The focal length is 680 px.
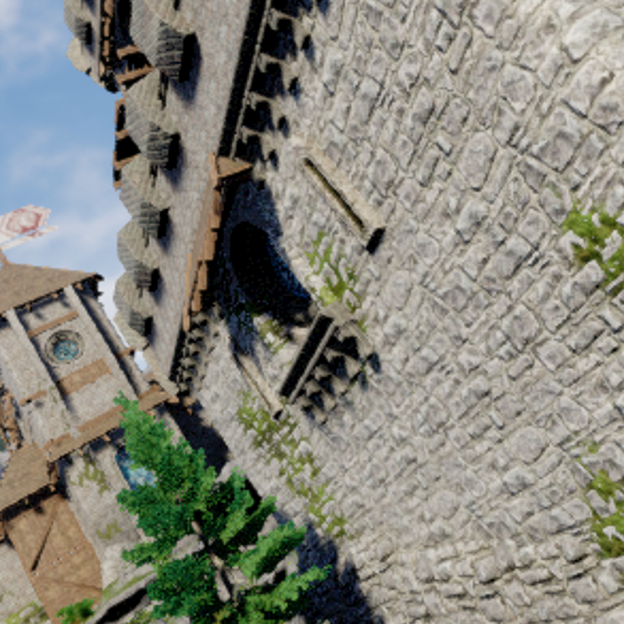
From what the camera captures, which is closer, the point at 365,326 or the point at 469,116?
the point at 469,116

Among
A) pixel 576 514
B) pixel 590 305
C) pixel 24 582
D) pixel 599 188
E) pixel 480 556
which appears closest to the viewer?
pixel 599 188

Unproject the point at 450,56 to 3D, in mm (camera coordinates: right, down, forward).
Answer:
(2025, -3756, 9538)

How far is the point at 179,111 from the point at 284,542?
10.8 metres

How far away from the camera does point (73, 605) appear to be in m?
33.4

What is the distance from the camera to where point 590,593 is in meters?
12.0

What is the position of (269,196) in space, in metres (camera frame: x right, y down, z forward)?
(-0.96, -2.66, 15.25)

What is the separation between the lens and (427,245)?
11.8 m

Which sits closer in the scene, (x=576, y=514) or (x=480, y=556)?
(x=576, y=514)

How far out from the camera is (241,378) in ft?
68.8

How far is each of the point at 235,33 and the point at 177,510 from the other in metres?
11.2

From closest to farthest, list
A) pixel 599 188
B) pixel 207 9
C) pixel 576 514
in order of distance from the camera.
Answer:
pixel 599 188 → pixel 576 514 → pixel 207 9

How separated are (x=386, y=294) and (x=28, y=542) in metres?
30.5

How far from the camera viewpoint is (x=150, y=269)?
841 inches

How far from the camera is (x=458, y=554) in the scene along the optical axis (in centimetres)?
1496

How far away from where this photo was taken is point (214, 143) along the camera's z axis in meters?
15.4

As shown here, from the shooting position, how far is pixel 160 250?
68.4ft

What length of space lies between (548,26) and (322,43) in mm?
4524

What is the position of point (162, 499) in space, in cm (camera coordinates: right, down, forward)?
(-381, 469, 1828)

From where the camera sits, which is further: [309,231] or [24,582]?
[24,582]

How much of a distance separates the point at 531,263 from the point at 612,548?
16.3 feet

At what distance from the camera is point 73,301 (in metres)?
39.9

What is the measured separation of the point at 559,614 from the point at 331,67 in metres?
10.6
